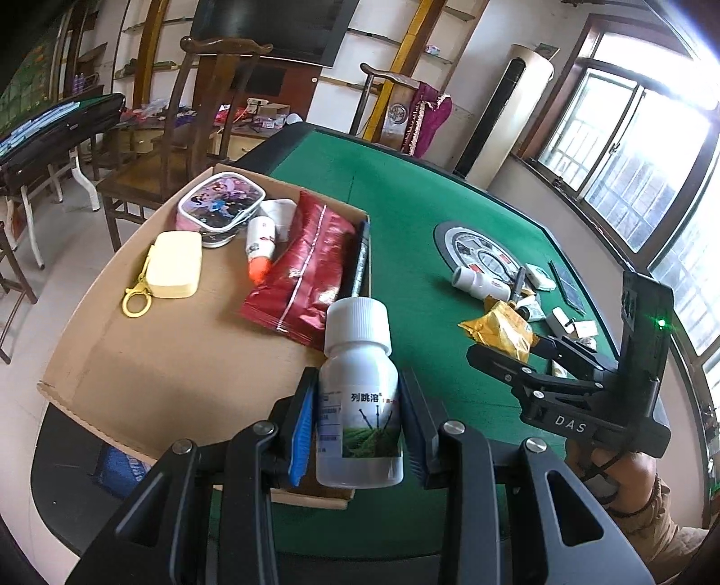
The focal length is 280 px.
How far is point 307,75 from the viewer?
159.4 cm

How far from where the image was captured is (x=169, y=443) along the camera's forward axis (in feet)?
0.417

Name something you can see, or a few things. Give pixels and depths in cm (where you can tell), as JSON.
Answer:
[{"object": "green table", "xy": [405, 216], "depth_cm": 44.0}, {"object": "ring clip", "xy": [173, 266]}, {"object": "decorated tin", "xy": [221, 207], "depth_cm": 23.7}, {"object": "red foil pouch", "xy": [311, 269], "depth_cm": 23.0}, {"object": "orange cap", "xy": [260, 269], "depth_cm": 22.3}, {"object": "white bottle", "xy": [360, 405], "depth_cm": 9.3}]

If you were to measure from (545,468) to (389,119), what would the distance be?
4.423 ft

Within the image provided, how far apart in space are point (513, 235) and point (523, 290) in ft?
0.879

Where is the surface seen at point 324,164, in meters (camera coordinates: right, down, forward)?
(-0.067, -0.271, 0.488)

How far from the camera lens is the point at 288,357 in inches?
8.03

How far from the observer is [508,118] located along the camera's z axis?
1453mm

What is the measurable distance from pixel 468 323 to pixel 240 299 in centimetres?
18.4

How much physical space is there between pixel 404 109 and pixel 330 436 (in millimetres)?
1348

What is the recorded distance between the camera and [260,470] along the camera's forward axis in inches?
2.38

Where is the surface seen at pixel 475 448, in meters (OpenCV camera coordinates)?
(0.033, 0.041, 0.065)

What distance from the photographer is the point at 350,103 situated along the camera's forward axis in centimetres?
182.3

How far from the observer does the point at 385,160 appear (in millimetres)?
621

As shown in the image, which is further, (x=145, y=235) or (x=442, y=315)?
(x=442, y=315)

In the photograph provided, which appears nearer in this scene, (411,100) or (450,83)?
(411,100)

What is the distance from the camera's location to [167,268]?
184mm

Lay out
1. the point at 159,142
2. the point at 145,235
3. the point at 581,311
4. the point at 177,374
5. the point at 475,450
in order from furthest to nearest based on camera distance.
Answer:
1. the point at 159,142
2. the point at 581,311
3. the point at 145,235
4. the point at 177,374
5. the point at 475,450
